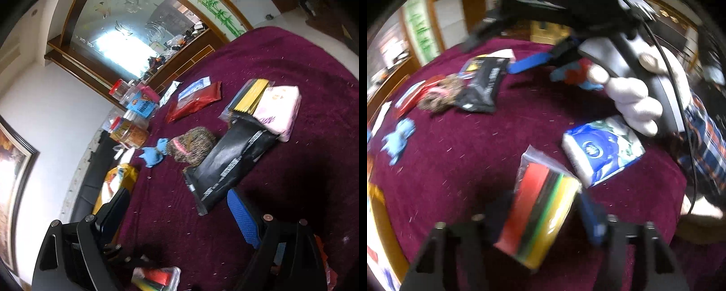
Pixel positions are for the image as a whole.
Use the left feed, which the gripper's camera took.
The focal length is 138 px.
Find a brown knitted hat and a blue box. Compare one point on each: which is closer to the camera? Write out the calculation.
Brown knitted hat: at (193, 145), depth ≈ 19.3 cm
Blue box: at (143, 108), depth ≈ 54.8 cm
Comparison: 19.3 < 54.8
Closer: brown knitted hat
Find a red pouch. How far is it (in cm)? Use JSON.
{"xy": [195, 103], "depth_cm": 30.8}
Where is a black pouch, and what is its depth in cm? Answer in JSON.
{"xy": [229, 166], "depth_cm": 13.9}
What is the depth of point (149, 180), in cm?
31.2
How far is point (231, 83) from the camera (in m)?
0.27
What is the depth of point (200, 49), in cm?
87.4
